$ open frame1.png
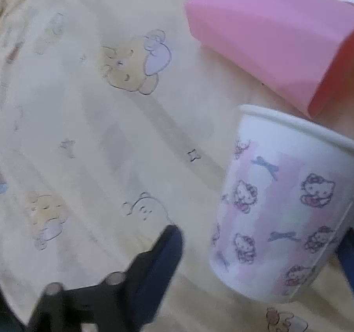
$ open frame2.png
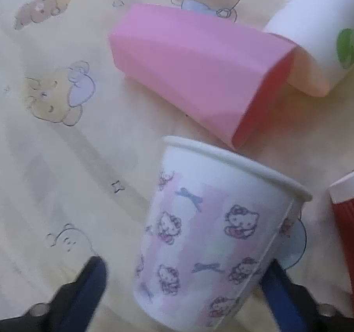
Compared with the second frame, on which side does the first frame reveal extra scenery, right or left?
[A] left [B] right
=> A
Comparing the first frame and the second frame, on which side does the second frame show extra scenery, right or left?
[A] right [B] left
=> A
